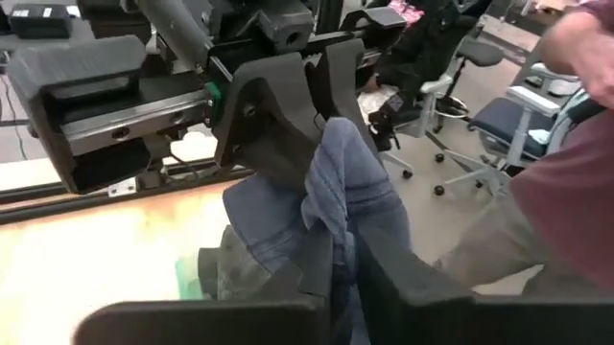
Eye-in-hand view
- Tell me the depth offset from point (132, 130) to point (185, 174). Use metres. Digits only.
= 0.597
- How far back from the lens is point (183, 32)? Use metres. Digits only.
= 0.148
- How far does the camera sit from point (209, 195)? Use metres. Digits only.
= 0.697
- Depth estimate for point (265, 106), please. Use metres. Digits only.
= 0.133
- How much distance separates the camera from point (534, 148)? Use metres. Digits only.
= 1.721
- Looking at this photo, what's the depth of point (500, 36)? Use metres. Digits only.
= 3.546
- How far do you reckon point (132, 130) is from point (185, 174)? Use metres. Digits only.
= 0.637
